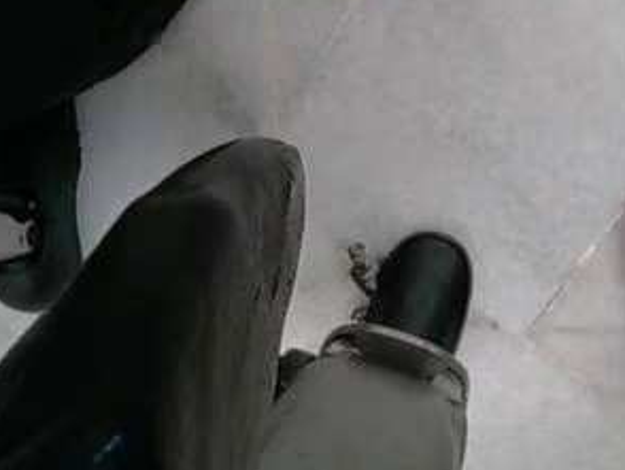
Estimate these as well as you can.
Taking depth into account, what's the distance between pixel (530,113) and pixel (436,37)? -> It comes to 9.1 cm.
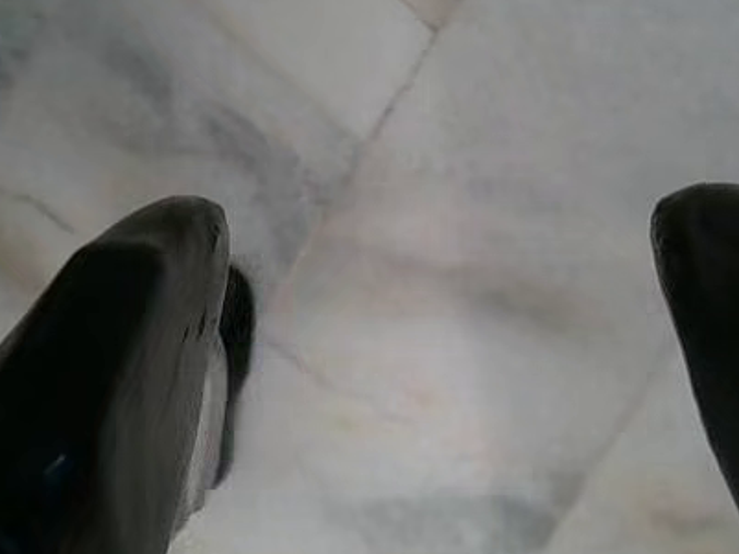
Taking depth into account, what's the distance between pixel (732,0) and pixel (19,148)? -> It comes to 62.3 cm.
